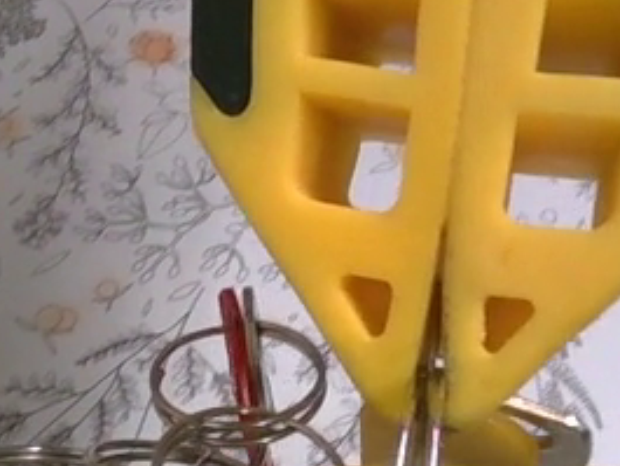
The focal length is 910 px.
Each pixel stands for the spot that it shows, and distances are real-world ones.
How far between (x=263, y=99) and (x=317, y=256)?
0.016 meters

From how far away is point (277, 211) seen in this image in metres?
0.087

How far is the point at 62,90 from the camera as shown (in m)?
0.368

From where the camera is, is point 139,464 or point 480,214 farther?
point 139,464

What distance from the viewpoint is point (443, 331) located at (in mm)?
87

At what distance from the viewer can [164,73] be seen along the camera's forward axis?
37.1 centimetres

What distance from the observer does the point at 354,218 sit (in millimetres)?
84

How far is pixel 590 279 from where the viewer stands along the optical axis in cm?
8.1

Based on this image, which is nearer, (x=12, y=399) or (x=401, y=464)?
(x=401, y=464)

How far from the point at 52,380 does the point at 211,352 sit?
0.049 metres

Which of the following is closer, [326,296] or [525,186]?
[326,296]

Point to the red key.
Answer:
(239, 350)

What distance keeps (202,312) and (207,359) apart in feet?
0.057

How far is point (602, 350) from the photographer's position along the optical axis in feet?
0.960

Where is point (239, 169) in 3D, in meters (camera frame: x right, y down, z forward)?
(-0.006, -0.006, 0.086)

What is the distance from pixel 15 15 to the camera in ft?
1.294

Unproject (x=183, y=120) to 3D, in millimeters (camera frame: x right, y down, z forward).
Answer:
(-48, -44, 356)

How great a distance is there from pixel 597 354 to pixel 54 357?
17.4 cm
